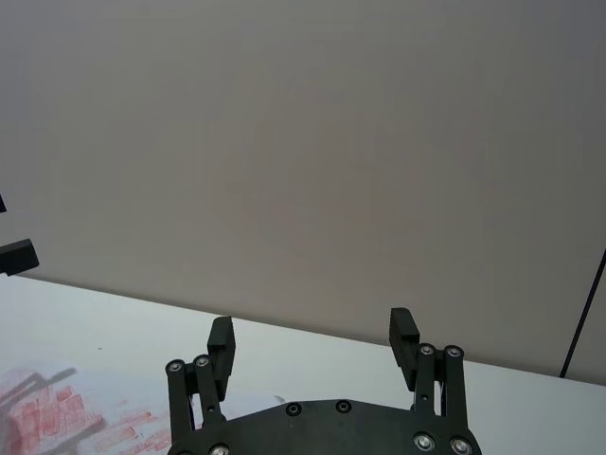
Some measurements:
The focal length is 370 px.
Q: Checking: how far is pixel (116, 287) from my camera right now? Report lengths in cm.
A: ~50.9 centimeters
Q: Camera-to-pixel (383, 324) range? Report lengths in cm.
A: ~45.0 centimeters
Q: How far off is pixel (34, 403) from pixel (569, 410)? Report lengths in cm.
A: ~52.2 centimeters
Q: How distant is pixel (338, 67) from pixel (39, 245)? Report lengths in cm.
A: ~46.9 centimeters
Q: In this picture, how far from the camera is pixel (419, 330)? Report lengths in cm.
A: ~44.5 centimeters
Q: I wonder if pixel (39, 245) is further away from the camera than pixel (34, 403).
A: Yes
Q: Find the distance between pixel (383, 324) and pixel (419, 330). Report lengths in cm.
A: ~4.3 centimeters
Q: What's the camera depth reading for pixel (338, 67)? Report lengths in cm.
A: ~35.0 centimeters
